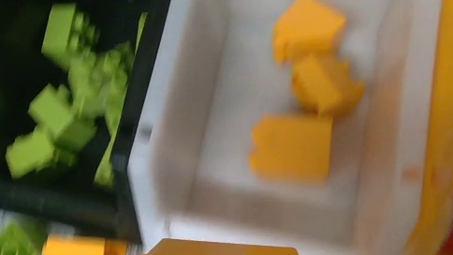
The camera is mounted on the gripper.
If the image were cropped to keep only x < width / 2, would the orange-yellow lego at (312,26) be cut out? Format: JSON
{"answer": "yes"}
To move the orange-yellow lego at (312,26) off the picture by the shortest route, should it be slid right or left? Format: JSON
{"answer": "right"}
